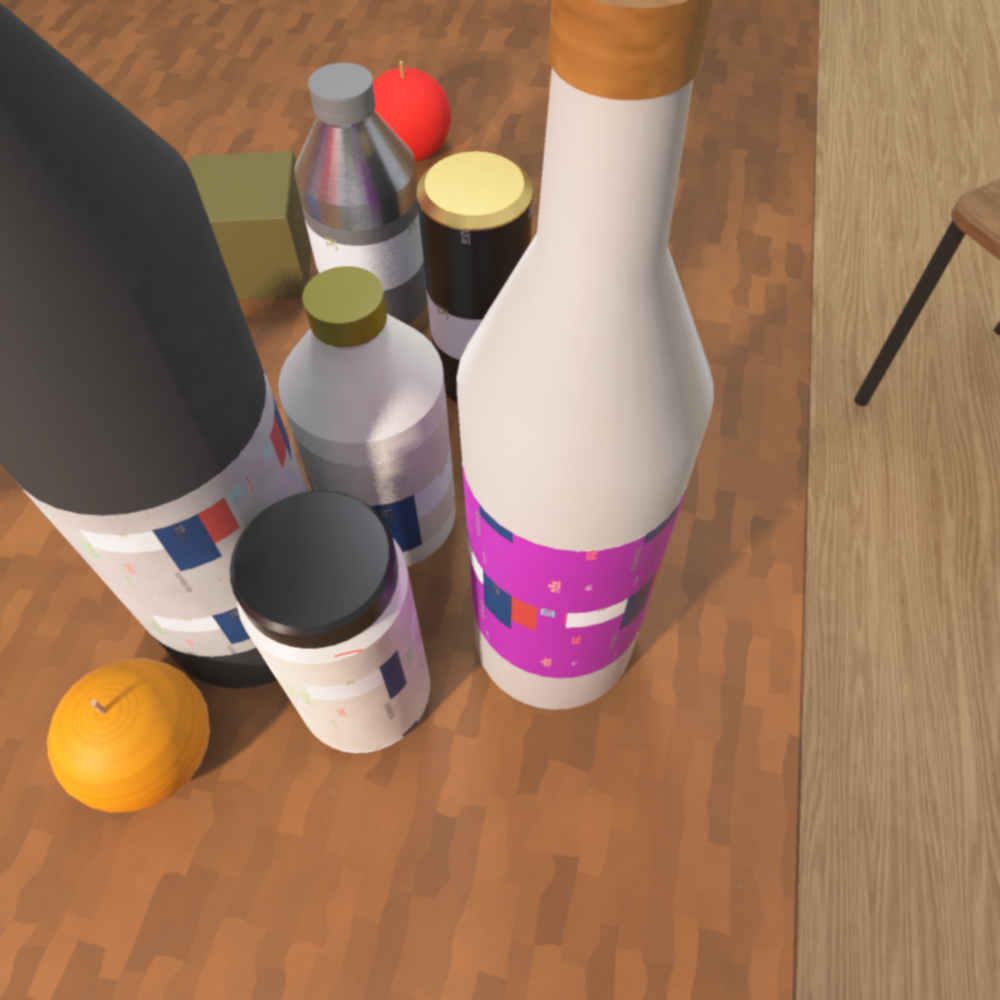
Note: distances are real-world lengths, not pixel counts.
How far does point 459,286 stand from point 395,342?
82 mm

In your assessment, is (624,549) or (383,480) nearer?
(624,549)

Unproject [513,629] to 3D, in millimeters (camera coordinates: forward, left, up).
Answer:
(324, -5, -50)

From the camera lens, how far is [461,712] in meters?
0.386

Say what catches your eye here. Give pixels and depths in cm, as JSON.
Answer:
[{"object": "bottle", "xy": [371, 409], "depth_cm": 33.0}]

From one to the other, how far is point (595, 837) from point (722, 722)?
0.257ft

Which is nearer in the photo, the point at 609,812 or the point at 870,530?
the point at 609,812

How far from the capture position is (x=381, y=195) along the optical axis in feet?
1.369

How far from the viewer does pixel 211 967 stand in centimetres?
33.1

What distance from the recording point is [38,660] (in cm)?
40.0

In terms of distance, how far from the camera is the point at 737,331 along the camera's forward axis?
512mm

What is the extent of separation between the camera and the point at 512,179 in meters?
0.381

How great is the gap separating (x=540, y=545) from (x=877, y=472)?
1470 mm

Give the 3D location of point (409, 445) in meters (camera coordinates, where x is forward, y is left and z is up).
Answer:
(0.348, 0.038, 0.023)

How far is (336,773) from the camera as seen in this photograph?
371 mm

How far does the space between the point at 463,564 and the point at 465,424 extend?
19.0 cm

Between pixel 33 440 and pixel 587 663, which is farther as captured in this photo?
pixel 587 663

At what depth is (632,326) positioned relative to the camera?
20.4 cm
